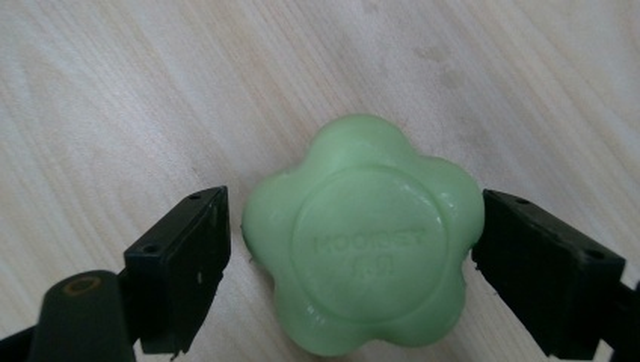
the green soap how wide
A) 0.06 metres
B) 0.10 metres
C) 0.16 metres
-> A) 0.06 metres
